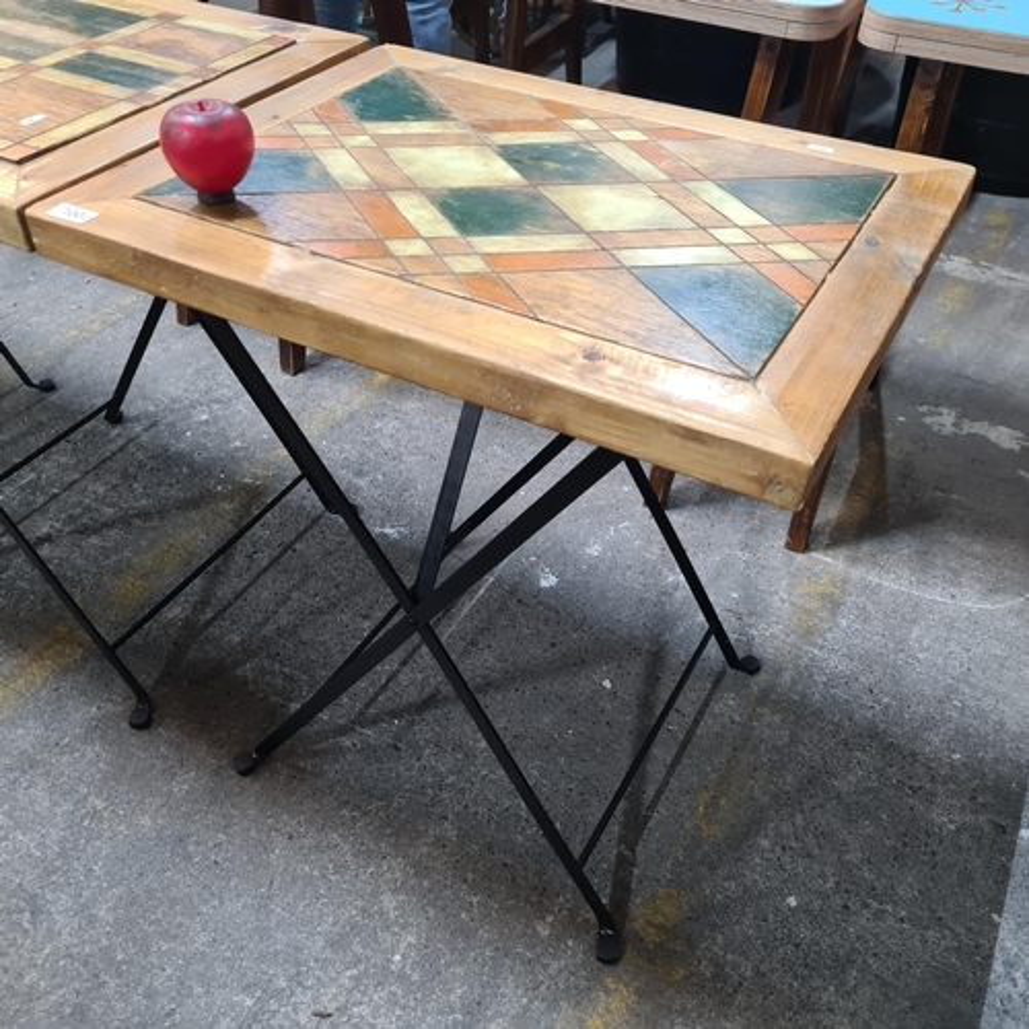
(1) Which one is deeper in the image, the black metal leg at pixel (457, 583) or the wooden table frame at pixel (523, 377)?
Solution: The black metal leg.
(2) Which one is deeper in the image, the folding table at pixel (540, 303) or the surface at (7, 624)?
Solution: The surface at (7, 624).
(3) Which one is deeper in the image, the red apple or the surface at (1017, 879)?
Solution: The surface at (1017, 879).
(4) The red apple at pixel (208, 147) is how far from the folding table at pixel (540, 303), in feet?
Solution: 1 ft.
